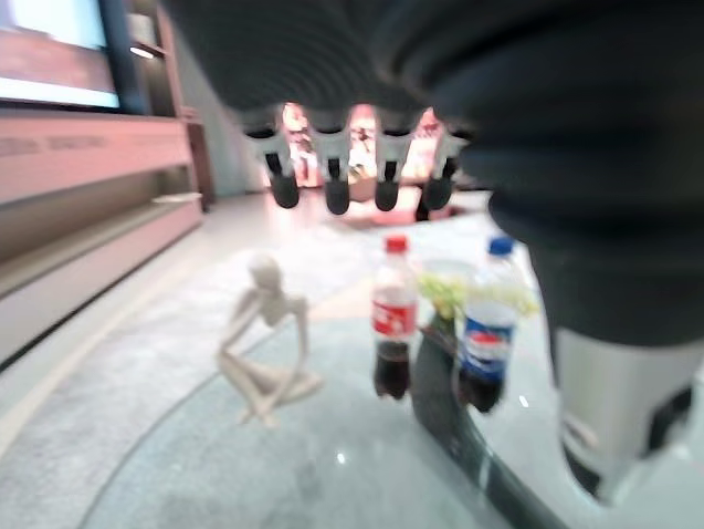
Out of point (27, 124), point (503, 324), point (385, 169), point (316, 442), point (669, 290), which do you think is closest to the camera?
point (669, 290)

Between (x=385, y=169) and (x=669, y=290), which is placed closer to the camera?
(x=669, y=290)

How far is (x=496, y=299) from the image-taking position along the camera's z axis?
36.5 cm

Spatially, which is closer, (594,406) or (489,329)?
(594,406)

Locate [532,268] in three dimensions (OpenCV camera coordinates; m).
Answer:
(0.033, 0.001, 0.063)

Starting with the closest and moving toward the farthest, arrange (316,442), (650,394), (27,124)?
(650,394), (316,442), (27,124)

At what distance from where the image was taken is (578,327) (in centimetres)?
6.5

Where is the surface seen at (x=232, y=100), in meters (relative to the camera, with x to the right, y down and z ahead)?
(-0.025, -0.034, 0.075)

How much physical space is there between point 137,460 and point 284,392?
181 millimetres

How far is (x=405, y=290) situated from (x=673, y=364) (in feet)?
1.055

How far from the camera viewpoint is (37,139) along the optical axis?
135.6 centimetres

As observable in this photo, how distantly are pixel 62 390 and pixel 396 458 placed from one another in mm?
1091

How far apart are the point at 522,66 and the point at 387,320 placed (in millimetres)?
372

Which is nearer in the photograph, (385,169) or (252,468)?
(385,169)

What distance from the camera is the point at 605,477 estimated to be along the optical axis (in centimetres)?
8.6

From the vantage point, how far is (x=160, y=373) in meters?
1.082

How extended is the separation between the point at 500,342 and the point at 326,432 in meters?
0.277

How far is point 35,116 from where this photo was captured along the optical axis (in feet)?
4.420

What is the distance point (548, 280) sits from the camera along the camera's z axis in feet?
0.195

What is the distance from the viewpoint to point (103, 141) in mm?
1711

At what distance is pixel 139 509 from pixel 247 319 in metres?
0.221

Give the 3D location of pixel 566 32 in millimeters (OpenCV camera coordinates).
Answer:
(22, -24, 36)

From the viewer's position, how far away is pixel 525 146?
1.86 inches
